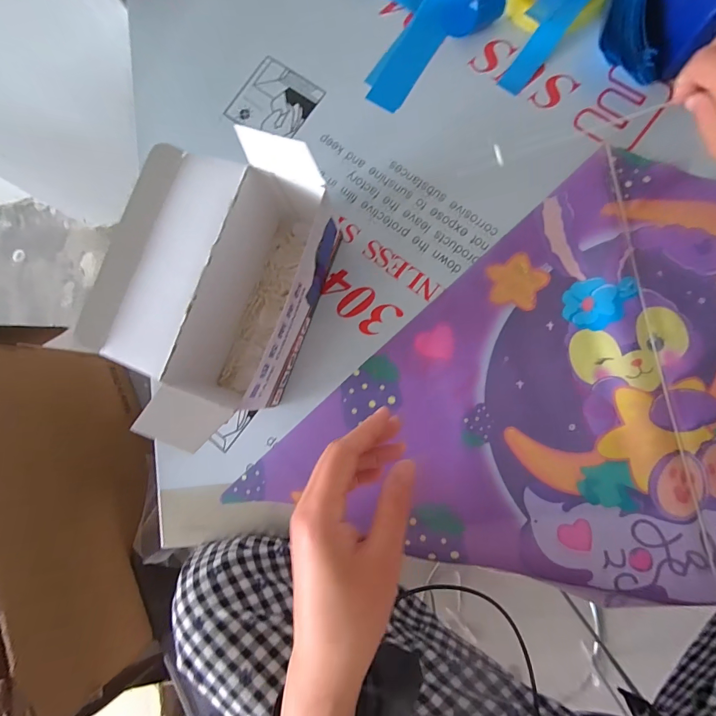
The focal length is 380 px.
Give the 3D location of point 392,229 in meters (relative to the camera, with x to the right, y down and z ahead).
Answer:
(0.039, -0.145, 0.430)

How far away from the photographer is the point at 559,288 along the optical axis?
0.40 meters

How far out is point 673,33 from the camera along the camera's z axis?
0.38m

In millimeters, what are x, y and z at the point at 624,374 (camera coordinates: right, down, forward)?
(265, 17, 378)

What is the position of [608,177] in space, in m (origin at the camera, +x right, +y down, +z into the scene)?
(0.263, -0.189, 0.398)

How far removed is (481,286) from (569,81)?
0.25m

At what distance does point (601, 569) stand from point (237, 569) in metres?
0.35

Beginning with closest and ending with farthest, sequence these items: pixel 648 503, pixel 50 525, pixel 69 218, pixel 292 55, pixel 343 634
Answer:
pixel 343 634, pixel 648 503, pixel 292 55, pixel 50 525, pixel 69 218

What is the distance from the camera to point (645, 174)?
39.6 centimetres

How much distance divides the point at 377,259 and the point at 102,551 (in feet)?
2.41

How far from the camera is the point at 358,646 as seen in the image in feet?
0.66

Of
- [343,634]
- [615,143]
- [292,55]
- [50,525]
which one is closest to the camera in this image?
[343,634]

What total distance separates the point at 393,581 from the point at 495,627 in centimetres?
79.2

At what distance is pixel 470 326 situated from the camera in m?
0.41

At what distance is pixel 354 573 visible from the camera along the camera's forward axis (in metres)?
0.20

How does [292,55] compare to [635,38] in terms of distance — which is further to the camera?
[292,55]

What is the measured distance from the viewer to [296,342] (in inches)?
15.97

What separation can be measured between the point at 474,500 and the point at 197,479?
1.000ft

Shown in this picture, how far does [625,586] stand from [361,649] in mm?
309

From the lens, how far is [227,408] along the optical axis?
1.058ft

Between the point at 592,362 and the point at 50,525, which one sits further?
the point at 50,525

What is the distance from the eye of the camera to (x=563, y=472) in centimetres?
38.0

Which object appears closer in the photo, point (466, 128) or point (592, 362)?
point (592, 362)
